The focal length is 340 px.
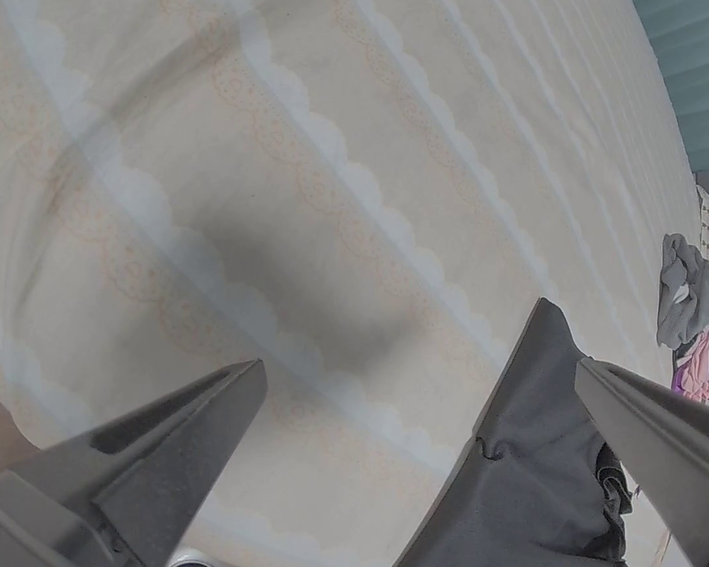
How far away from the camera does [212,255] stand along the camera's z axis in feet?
0.43

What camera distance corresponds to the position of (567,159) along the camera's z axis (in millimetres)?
263

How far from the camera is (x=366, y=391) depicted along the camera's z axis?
0.550ft

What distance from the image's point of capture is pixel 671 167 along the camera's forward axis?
0.59m

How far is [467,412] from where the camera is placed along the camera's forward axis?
0.667ft

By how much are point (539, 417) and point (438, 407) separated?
0.307ft

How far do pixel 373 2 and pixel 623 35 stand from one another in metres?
0.72

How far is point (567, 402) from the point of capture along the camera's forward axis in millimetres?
243

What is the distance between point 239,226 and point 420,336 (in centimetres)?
10.6

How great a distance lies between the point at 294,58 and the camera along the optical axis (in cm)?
13.8

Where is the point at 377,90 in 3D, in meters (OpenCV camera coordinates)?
(0.009, -0.101, 0.161)

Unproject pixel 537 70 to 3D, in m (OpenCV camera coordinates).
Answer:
(0.163, -0.190, 0.239)

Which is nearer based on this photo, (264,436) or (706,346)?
(264,436)

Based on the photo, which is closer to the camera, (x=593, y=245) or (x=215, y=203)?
(x=215, y=203)

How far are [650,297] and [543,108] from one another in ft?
1.29

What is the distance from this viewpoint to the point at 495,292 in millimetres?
212

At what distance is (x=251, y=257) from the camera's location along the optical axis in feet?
0.45

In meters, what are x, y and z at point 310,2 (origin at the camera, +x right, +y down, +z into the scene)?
(-0.029, -0.138, 0.136)

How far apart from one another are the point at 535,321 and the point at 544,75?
0.748ft

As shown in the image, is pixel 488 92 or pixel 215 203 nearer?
pixel 215 203

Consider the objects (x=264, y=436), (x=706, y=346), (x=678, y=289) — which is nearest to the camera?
(x=264, y=436)

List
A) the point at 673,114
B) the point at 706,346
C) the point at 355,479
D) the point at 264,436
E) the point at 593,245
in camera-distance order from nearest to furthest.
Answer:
the point at 264,436 < the point at 355,479 < the point at 593,245 < the point at 706,346 < the point at 673,114

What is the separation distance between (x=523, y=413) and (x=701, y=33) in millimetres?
1608
